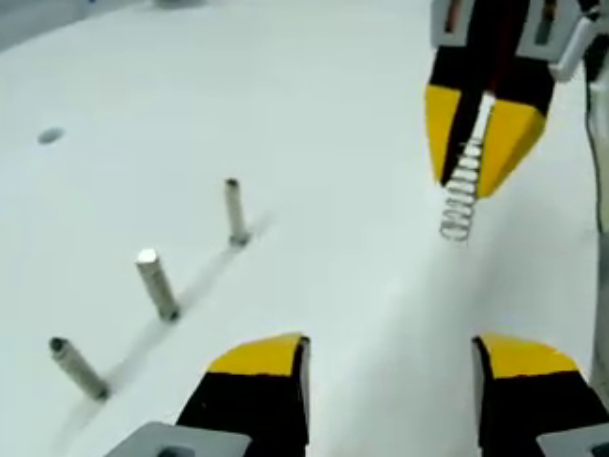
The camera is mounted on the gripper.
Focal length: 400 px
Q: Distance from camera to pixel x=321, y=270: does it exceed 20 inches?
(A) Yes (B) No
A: B
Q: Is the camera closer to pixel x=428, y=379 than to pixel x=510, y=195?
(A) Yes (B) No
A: A
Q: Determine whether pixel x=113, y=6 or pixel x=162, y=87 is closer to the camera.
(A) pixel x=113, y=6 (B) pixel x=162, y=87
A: B
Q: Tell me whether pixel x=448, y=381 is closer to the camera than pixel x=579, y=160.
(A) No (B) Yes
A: B
